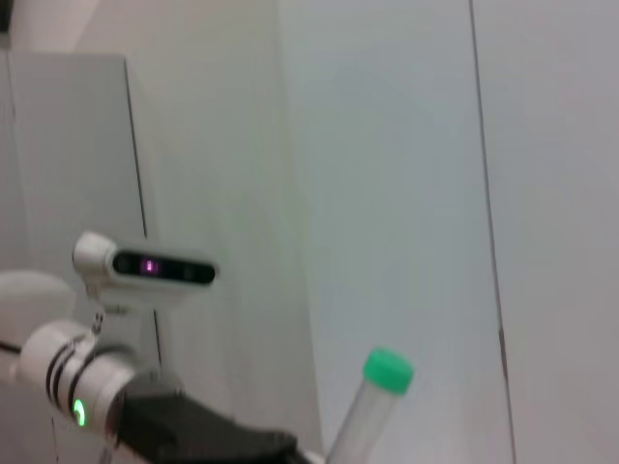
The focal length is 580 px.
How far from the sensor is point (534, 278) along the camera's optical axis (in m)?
0.547

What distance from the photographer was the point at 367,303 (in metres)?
0.765

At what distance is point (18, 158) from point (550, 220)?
1.598 m

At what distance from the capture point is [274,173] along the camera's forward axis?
117.0 centimetres

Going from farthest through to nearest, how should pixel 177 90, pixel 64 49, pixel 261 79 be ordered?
pixel 64 49 → pixel 177 90 → pixel 261 79

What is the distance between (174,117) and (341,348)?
3.234 feet

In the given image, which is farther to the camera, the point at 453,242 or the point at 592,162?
the point at 453,242

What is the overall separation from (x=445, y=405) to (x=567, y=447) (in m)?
0.151

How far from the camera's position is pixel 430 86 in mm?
633

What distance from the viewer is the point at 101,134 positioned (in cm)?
180.6

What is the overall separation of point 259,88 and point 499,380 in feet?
2.626

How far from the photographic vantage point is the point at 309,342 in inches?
43.65

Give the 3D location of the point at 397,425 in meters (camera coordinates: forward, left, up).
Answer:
(0.740, -0.102, -0.241)

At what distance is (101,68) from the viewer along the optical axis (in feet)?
5.989

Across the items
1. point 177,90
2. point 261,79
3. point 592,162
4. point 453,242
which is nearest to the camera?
point 592,162

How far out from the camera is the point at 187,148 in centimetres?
152.6

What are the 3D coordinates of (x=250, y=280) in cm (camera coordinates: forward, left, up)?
(129.7, 14.6, -10.4)

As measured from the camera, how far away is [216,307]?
4.771 ft

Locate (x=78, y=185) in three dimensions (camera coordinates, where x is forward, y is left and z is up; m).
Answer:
(1.768, 0.710, 0.147)

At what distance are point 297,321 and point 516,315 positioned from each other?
0.627 meters

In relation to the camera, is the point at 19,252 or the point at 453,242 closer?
the point at 453,242

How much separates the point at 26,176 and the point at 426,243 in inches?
56.30

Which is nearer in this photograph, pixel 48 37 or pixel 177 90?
pixel 177 90
